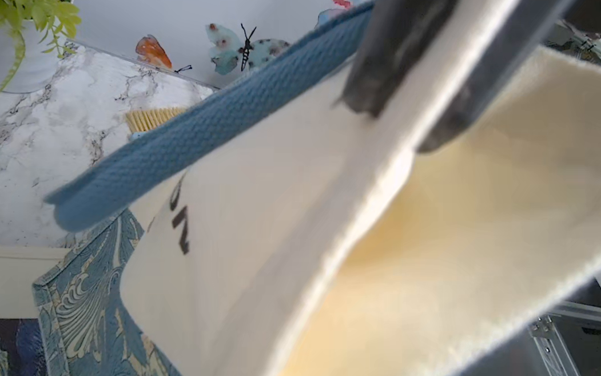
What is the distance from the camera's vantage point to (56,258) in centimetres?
38.4

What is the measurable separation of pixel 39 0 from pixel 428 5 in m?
0.423

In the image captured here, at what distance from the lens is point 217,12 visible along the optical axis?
24.43 inches

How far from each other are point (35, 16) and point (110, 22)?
0.271m

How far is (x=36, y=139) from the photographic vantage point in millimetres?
444

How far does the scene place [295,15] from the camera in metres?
0.649

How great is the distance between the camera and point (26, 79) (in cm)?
44.6

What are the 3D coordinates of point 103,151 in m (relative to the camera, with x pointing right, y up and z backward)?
(-0.252, 0.044, -0.479)

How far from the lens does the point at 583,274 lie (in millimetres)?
73

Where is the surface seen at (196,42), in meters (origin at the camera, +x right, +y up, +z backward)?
(-0.180, 0.235, -0.650)

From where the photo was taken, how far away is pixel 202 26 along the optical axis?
633mm

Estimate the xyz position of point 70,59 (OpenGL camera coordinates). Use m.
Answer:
(-0.334, 0.174, -0.538)

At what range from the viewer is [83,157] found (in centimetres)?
46.1

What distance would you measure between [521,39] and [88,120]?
539 millimetres

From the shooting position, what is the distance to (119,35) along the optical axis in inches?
24.36
